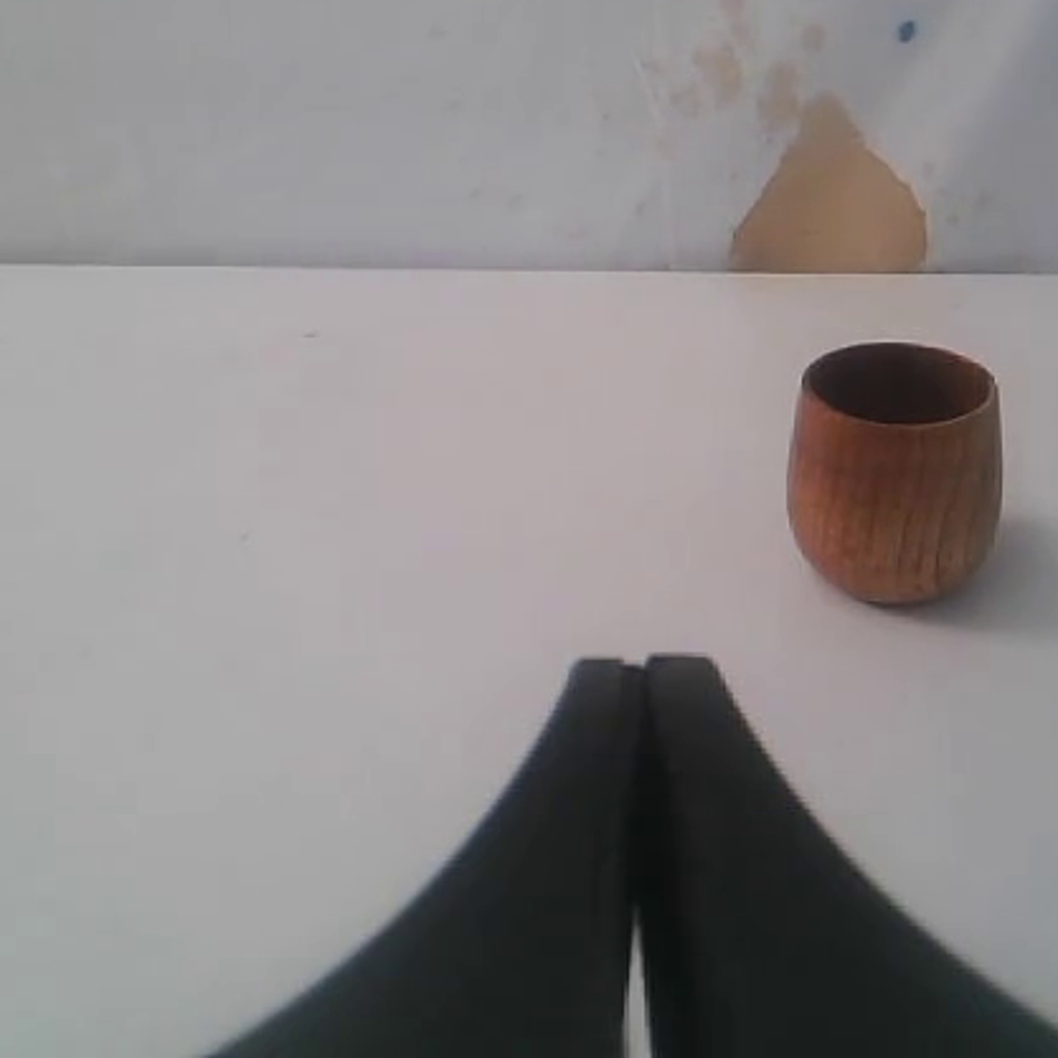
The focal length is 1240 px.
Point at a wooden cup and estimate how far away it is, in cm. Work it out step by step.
Pixel: (914, 399)
Endpoints: (894, 343), (894, 602)
Span in pixels = 602 − 343 = 259 px
Actual span ≈ 9.6 cm
Distance from the camera = focal length × actual span ÷ span in pixels = 1240 × 9.6 ÷ 259 = 46.0 cm
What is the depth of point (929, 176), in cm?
69.8
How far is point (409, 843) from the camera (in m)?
0.360
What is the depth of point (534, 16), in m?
0.680
